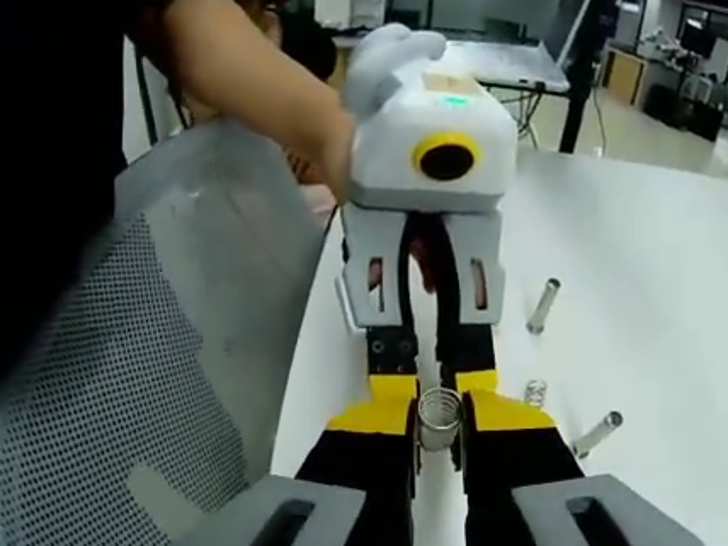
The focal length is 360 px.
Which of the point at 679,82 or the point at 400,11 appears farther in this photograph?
the point at 400,11

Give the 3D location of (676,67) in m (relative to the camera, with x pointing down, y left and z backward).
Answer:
(-2.750, -4.113, -2.859)

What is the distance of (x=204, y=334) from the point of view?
0.248 meters

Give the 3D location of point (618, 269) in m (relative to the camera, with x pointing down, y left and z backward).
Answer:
(0.002, -0.292, -0.343)

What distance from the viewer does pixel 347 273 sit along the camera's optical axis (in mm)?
165

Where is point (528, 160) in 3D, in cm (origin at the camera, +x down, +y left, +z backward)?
(-19.5, -28.2, -55.7)

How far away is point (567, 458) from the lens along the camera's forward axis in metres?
0.063

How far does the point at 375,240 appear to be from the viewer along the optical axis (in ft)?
0.553

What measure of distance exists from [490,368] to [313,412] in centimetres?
15.2

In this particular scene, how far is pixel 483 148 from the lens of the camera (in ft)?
0.416

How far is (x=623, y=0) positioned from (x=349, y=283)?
6.544m

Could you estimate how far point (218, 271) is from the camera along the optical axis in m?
0.272

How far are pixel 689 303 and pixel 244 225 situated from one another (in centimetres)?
48.5

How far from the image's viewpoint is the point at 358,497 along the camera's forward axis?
0.060 m

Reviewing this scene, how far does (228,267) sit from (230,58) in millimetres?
162

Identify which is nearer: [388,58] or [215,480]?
[388,58]

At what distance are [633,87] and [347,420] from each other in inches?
214.85

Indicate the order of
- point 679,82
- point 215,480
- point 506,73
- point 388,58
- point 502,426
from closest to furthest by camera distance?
point 502,426, point 388,58, point 215,480, point 506,73, point 679,82

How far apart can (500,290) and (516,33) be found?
5694 mm

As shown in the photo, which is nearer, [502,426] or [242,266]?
[502,426]

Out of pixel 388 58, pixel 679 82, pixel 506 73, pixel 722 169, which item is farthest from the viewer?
pixel 679 82

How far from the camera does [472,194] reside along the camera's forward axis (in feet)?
0.505

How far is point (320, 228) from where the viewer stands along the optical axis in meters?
0.412
